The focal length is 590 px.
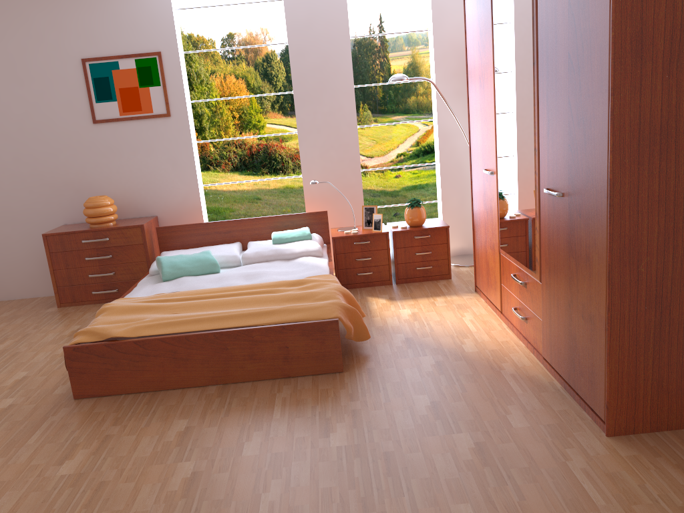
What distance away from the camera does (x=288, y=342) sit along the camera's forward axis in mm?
3090

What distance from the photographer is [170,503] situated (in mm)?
2170

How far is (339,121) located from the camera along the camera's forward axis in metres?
5.01

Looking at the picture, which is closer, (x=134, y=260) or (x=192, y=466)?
(x=192, y=466)

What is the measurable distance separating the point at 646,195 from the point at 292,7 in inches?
140

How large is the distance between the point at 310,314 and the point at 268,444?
2.66 feet

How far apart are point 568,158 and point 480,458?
4.13 ft

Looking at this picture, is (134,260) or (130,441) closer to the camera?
(130,441)

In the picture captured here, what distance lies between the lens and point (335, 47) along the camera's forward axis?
4.87m

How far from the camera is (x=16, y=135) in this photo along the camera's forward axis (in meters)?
4.93

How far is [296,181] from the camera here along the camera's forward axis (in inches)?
283

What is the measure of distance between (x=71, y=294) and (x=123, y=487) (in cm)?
295

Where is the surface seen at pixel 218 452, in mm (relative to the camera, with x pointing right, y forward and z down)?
(-519, 2483, 822)

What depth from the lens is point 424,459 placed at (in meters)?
2.29

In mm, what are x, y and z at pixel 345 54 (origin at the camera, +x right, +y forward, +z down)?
(30, 4887, -1667)

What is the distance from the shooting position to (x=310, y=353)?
3107 millimetres

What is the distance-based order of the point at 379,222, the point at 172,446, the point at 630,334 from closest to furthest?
the point at 630,334, the point at 172,446, the point at 379,222

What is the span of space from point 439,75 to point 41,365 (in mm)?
3684

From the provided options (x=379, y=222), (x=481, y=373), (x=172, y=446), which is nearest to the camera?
(x=172, y=446)

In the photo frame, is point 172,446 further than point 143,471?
Yes

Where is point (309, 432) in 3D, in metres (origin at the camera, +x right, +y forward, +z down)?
(-0.14, 2.57, 0.76)

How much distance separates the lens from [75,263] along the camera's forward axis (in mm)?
4786

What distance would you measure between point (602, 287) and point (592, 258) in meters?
0.13
